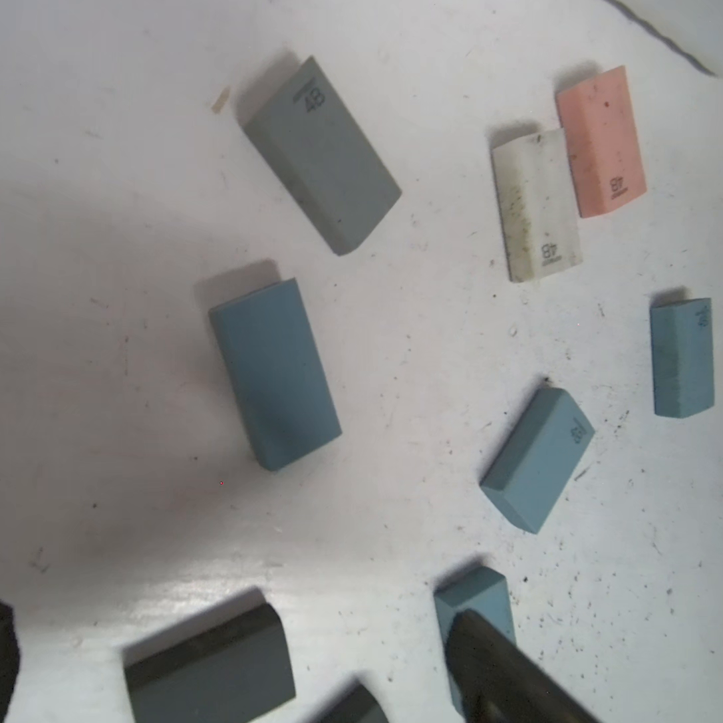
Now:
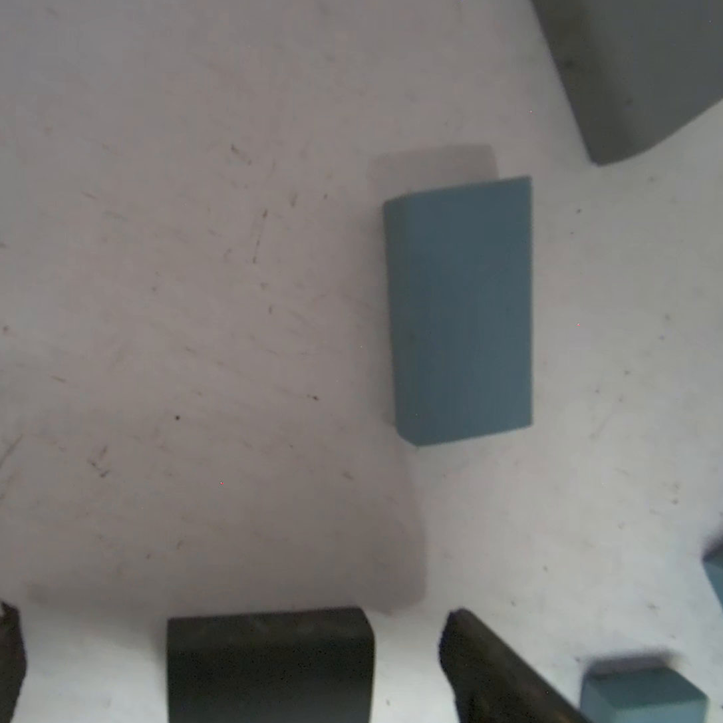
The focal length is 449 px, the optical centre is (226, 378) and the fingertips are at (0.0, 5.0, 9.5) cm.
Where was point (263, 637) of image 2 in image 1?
[201, 652]
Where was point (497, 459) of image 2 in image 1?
[332, 461]
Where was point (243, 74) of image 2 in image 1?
[88, 249]
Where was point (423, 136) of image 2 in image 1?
[224, 262]
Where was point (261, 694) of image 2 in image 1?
[210, 697]
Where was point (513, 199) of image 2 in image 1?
[289, 292]
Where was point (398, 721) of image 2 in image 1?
[319, 679]
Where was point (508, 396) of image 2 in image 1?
[324, 417]
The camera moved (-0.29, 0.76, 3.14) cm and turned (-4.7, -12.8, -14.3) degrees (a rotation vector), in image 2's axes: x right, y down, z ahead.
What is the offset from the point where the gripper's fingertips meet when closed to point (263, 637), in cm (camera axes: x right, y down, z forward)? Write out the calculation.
Same point in image 1: (201, 652)
Lens distortion: small
With the camera's turn undone = (201, 652) rotated by (4.7, 12.8, 14.3) degrees = (240, 602)
Shift in y = 602 - 637 = -35 px
Pixels from centre = 602 - 378 = 224 px
Depth = (focal length * move down - pixels from centre * move ahead) / shift = (449 * 0.76 - 224 * 3.14) / (-35) = (341.24 - 703.36) / (-35) = -362.12 / (-35) = 10.3 cm
Right of the camera: about 0.9 cm
Down from the camera: about 5.6 cm
Offset = (right, down, depth) - fingertips = (0.9, 5.6, 10.3) - (0.0, 5.0, 9.5) = (0.9, 0.6, 0.8) cm
Between the fingers? yes
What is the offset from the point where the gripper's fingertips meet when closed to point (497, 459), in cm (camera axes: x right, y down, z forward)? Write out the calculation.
Same point in image 1: (332, 461)
Lens distortion: small
With the camera's turn undone = (332, 461) rotated by (4.7, 12.8, 14.3) degrees = (421, 466)
Shift in x = 421 - 497 = -76 px
Pixels from centre = 421 - 226 = 195 px
Depth = (focal length * move right - pixels from centre * move ahead) / shift = (449 * (-0.29) - 195 * 3.14) / (-76) = (-130.21 - 612.3) / (-76) = -742.51 / (-76) = 9.8 cm
Right of the camera = (x - centre x) * depth / focal length = (497 - 226) * 9.8 / 449 = 5.9 cm
Down from the camera = (y - centre y) * depth / focal length = (459 - 378) * 9.8 / 449 = 1.8 cm
Offset = (right, down, depth) - fingertips = (5.9, 1.8, 9.8) - (0.0, 5.0, 9.5) = (5.9, -3.2, 0.3) cm
Between the fingers? no
